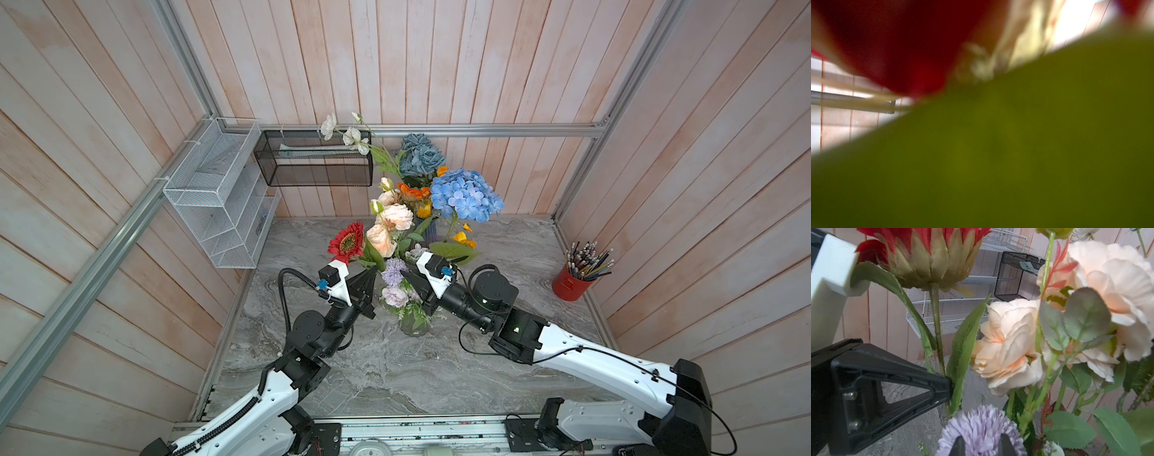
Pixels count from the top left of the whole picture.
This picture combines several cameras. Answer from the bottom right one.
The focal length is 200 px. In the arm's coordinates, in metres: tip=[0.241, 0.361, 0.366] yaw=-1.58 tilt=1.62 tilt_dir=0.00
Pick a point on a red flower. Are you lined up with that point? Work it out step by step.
Red flower: pixel (923, 232)
Where the gripper would land if lowered vertically: (994, 448)
Gap right in the picture ≈ -0.057 m
Gap up in the picture ≈ 0.070 m
Picture right, in the arm's axes = (cos(yaw), sin(yaw)) = (cos(-1.58), sin(-1.58)) = (-0.009, -1.000)
Picture up, in the arm's axes = (-sin(yaw), cos(yaw)) = (1.000, -0.009)
Move = gap right · picture right + gap up · picture up = -0.057 · (-0.009, -1.000) + 0.070 · (1.000, -0.009) = (0.071, 0.056) m
Target = tip + move = (0.241, 0.361) + (0.071, 0.056) = (0.312, 0.417) m
Length of the move = √(0.071² + 0.056²) = 0.090 m
Lined up (within 0.02 m)? 0.090 ≥ 0.02, so no
